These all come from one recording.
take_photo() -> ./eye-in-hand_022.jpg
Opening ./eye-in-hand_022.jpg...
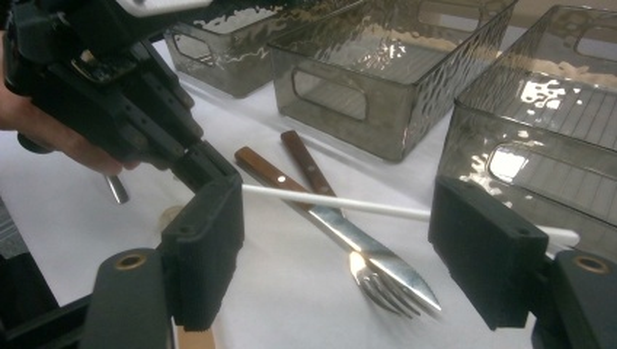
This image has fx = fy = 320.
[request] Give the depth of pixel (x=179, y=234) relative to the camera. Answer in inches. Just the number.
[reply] 2.6
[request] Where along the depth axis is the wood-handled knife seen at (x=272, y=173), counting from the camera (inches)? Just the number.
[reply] 10.4
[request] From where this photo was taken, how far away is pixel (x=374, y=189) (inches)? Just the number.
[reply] 10.2
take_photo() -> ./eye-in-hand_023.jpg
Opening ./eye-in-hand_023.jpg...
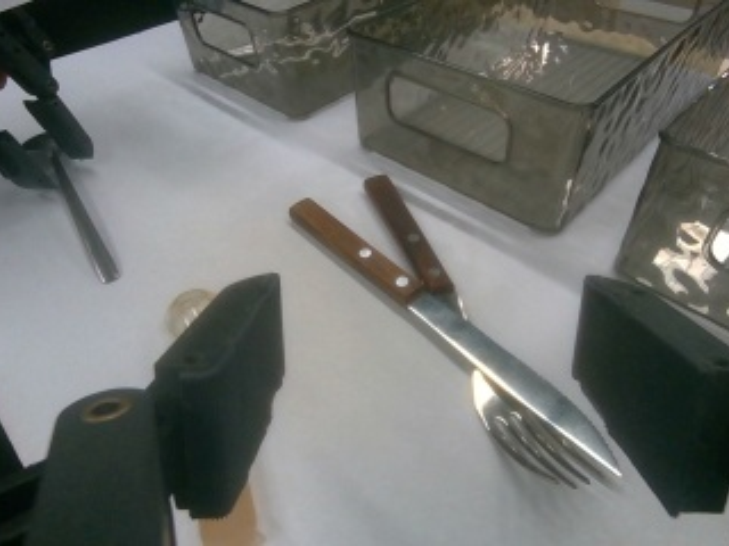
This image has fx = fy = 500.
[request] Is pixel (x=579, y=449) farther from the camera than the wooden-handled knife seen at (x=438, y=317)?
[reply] no
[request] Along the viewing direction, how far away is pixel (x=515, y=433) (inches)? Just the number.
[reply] 7.2
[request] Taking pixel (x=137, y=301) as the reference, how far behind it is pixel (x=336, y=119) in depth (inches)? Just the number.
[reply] 4.5
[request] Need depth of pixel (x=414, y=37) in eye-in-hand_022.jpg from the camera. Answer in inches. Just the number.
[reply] 18.1
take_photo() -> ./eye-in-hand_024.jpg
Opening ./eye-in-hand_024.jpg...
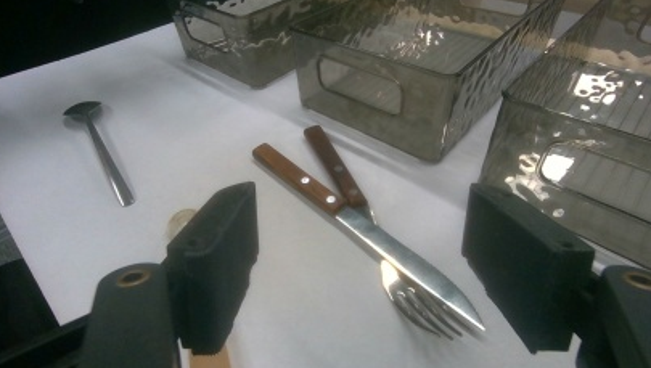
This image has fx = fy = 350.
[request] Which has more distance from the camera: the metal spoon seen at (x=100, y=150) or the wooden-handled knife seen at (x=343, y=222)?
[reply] metal spoon
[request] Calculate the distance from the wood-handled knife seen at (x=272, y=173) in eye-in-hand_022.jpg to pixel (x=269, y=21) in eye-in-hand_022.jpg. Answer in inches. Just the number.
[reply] 7.8
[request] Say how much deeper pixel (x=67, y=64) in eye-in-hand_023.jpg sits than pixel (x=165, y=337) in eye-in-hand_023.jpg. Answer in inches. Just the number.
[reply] 9.0
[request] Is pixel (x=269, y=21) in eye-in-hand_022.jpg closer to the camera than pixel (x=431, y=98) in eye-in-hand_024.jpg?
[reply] no
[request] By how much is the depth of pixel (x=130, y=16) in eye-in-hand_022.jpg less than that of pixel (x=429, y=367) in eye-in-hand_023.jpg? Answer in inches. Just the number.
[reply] 2.4
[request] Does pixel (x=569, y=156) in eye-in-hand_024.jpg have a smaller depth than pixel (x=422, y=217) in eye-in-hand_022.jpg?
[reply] no
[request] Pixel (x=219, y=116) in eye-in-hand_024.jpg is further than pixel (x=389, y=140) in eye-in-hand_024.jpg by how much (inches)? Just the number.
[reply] 2.2
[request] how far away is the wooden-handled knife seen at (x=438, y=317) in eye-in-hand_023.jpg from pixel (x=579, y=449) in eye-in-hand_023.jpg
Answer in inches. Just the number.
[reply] 3.1
